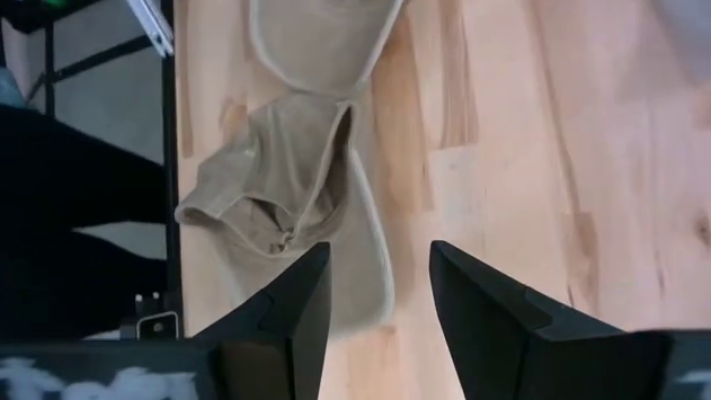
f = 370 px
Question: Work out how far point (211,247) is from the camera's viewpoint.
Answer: I'd estimate 14.9 in.

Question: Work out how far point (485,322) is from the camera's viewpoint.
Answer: I'd estimate 2.9 in.

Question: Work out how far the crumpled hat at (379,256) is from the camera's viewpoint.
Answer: I'd estimate 12.4 in.

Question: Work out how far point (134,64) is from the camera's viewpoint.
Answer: I'd estimate 66.9 in.

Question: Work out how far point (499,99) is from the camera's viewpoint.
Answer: I'd estimate 11.5 in.

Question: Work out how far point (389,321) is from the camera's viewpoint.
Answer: I'd estimate 12.1 in.

